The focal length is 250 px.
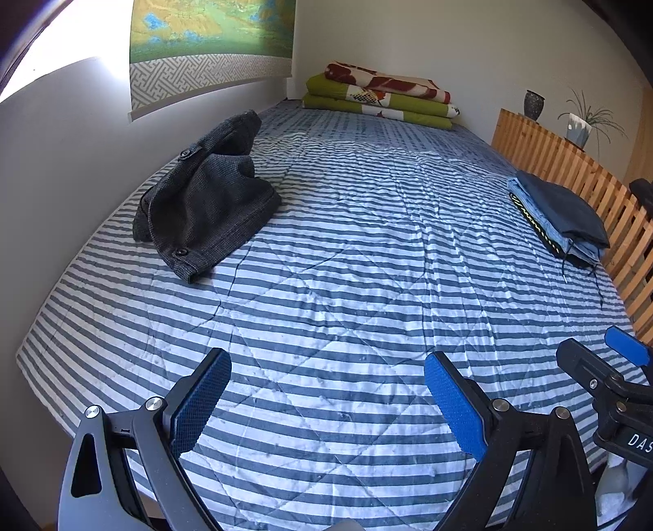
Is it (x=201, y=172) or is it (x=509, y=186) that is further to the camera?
(x=509, y=186)

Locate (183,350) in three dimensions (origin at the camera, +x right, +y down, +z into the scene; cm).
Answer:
(-17.3, 8.7, 25.7)

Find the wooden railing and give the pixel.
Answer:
[571, 167]

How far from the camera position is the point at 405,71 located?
4.315 feet

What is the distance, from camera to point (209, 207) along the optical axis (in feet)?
1.195

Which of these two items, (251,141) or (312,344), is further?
(251,141)

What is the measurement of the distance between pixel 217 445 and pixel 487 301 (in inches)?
15.78

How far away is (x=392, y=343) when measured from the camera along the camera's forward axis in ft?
0.927

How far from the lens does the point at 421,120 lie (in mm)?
1186

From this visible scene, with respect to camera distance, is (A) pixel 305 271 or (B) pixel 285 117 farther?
(B) pixel 285 117

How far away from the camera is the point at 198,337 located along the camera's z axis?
0.271m

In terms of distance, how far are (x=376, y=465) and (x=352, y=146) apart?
803mm

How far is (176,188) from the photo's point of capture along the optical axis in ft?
1.080

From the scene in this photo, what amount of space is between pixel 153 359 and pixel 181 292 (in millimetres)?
107

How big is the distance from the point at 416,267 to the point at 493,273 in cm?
15.5

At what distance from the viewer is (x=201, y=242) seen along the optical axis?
14.18 inches

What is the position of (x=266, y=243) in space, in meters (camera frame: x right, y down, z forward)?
(-0.099, -0.055, 0.393)

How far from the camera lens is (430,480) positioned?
0.172m

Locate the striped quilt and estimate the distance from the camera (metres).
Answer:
(347, 253), 0.386 metres
